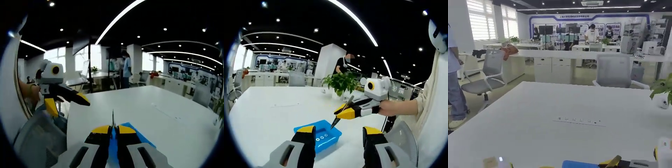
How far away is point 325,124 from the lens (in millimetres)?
336

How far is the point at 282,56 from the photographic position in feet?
11.419

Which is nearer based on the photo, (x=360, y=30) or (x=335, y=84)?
(x=335, y=84)

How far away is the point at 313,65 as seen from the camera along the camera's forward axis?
497.0cm

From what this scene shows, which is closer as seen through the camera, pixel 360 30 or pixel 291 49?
pixel 360 30

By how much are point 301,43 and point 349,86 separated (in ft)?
14.636

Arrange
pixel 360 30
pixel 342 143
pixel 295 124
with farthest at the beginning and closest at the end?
pixel 360 30 → pixel 295 124 → pixel 342 143

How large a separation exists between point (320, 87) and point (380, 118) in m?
1.026

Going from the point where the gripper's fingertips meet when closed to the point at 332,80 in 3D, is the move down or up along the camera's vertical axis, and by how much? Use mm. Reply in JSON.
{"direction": "up", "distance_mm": 162}

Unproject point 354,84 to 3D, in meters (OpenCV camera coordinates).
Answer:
(0.158, -0.073, 0.803)

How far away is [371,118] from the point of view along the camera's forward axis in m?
0.556

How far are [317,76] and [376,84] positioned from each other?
132.35 inches

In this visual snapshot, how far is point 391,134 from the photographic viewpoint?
0.278 metres

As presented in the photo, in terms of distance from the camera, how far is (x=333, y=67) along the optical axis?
122.43 inches

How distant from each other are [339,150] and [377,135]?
9.90 inches

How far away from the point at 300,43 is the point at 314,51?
3.906ft

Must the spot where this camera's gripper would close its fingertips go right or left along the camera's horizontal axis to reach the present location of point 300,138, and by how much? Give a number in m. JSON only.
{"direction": "left", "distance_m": 0.050}

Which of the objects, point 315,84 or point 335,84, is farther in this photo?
point 315,84

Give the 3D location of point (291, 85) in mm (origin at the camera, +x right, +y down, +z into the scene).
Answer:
(-1108, -127, 1407)

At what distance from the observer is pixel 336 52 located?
2.995 meters

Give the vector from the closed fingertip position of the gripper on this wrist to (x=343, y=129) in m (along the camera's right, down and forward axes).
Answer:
(0.018, 0.158, 0.260)

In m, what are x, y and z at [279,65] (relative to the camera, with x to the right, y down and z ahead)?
(-4.056, -1.677, 3.547)

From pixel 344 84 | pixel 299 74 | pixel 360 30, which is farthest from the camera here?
pixel 360 30

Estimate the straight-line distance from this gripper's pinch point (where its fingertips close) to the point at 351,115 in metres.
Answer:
0.078

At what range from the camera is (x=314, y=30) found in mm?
2135

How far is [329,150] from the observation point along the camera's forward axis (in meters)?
0.223

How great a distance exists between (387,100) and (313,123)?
0.311m
